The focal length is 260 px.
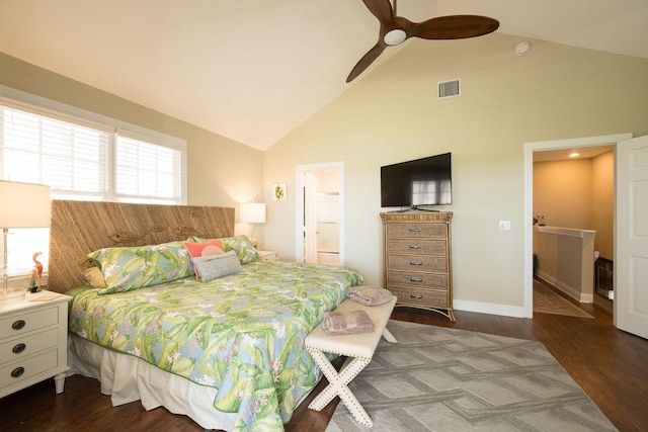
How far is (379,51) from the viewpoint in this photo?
2.27 m

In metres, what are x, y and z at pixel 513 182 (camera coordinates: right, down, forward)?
(2.38, -0.42, 3.25)

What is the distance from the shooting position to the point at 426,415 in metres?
1.61

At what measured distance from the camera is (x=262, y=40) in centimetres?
271

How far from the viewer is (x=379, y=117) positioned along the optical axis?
3959 mm

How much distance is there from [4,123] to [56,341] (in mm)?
1674

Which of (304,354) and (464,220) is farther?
(464,220)

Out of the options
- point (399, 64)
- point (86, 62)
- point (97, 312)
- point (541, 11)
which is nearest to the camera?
point (97, 312)

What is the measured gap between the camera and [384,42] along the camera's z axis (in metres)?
2.14

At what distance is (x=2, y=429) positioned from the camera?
4.99 ft

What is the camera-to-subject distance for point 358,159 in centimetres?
408

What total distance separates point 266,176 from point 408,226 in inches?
107

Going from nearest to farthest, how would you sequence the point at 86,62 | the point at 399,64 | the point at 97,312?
the point at 97,312 < the point at 86,62 < the point at 399,64

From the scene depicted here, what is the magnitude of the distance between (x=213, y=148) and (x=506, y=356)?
13.7 feet

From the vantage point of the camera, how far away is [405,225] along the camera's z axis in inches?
131

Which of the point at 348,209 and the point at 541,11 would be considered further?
the point at 348,209

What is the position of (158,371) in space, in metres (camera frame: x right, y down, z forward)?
(-1.05, 0.99, 1.65)

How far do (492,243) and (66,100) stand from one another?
15.7 feet

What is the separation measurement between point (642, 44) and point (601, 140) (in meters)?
0.94

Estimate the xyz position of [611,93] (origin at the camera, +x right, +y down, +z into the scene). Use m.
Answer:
(3.20, -1.37, 2.89)

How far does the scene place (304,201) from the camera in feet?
14.9

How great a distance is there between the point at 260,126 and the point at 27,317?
3.33m

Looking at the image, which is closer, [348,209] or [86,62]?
[86,62]
